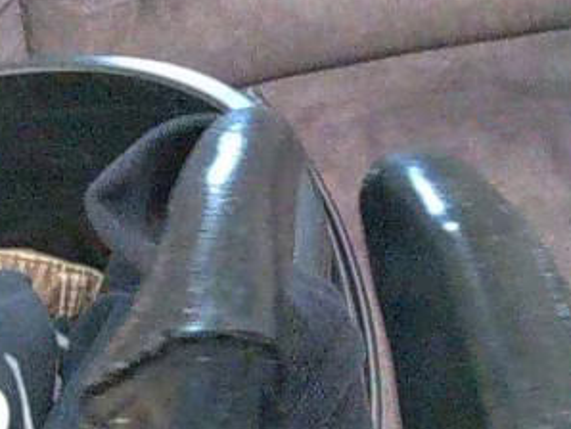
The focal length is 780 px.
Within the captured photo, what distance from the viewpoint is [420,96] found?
30.41 inches

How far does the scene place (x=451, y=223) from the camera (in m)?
0.08

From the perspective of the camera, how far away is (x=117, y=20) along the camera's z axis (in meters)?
0.86

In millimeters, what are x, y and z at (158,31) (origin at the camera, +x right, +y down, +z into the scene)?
(-142, -202, 857)

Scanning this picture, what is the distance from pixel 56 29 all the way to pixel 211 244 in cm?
86.9

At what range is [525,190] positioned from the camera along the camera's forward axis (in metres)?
0.63

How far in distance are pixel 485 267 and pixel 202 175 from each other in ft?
0.10

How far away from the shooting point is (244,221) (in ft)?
0.24

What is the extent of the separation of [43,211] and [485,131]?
1.504 feet

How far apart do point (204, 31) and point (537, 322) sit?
32.40 inches

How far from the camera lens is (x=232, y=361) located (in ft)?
0.20

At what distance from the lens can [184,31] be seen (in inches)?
33.65

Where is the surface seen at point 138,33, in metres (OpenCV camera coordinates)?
(-0.164, -0.201, 0.860)

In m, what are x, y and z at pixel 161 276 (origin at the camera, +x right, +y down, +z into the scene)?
(-0.011, 0.006, 0.067)

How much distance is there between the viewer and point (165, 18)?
0.85m

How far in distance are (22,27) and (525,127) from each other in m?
0.56

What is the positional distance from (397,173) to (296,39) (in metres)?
0.78

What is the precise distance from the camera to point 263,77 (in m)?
0.87
